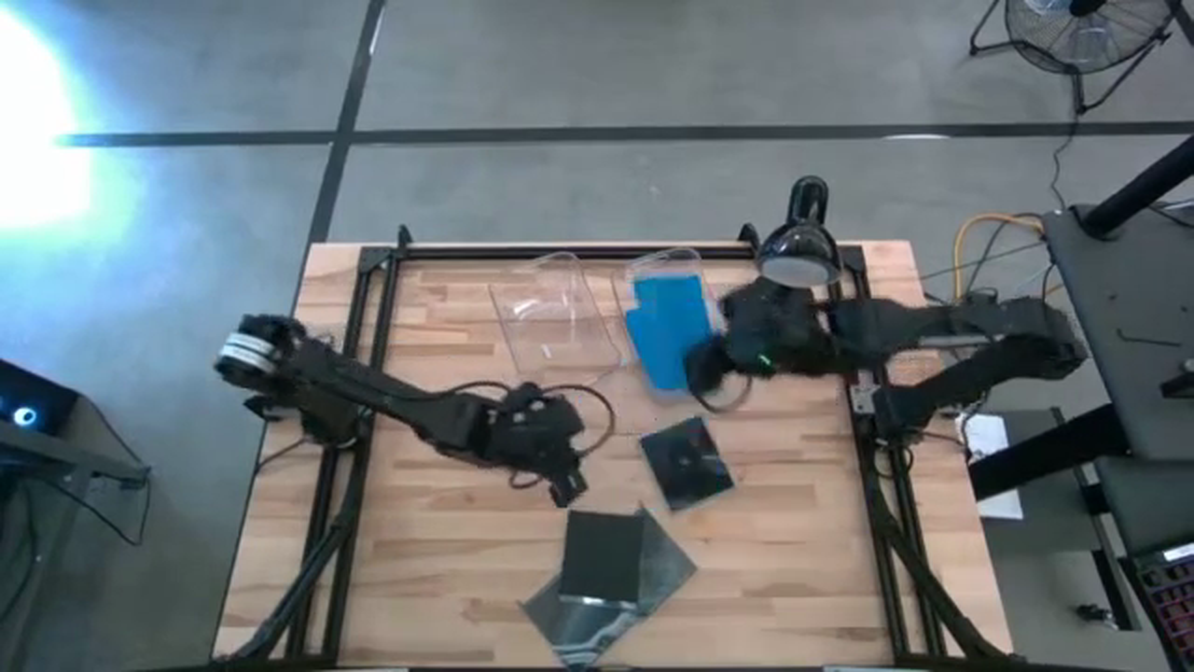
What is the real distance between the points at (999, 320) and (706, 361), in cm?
31.4
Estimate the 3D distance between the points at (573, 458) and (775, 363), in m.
0.334
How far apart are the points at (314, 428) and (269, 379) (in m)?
0.254
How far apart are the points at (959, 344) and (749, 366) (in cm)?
23.0
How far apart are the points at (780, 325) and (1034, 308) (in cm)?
28.0
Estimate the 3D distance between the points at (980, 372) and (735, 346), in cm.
36.1
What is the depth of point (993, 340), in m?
0.641
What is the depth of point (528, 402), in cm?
86.7
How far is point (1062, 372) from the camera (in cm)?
67.5
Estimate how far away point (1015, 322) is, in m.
0.631
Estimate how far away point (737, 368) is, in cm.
76.4
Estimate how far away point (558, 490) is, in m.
0.814
